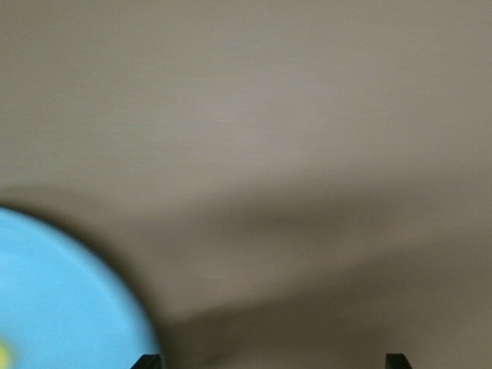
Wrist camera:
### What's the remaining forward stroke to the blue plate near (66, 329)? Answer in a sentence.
Measured along the approach axis, the fingertips are short of the blue plate near (66, 329) by 0.043 m.

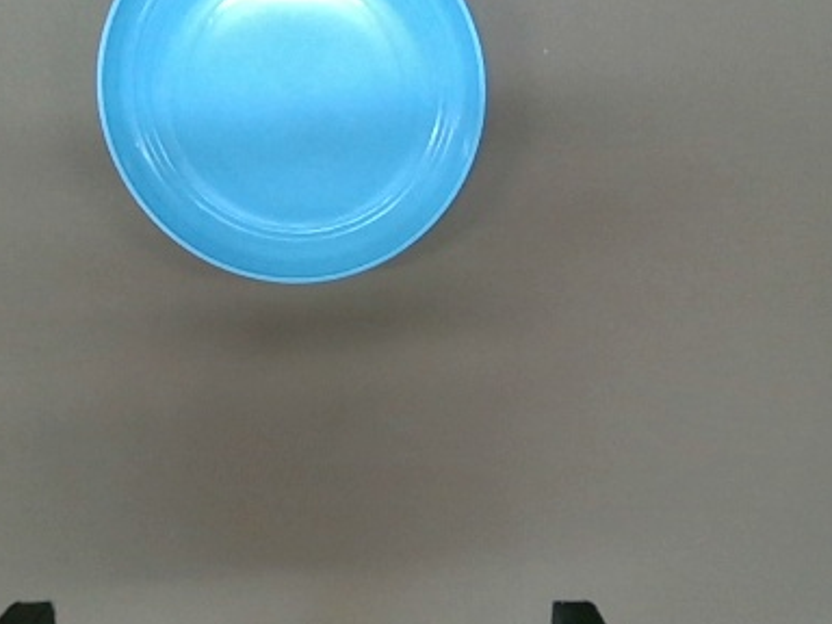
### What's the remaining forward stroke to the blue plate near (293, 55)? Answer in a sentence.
Measured along the approach axis, the fingertips are short of the blue plate near (293, 55) by 0.290 m.

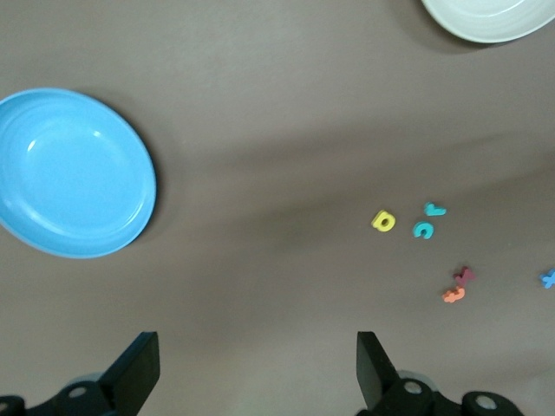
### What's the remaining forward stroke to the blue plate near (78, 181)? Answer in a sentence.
Measured along the approach axis, the fingertips are short of the blue plate near (78, 181) by 0.245 m.

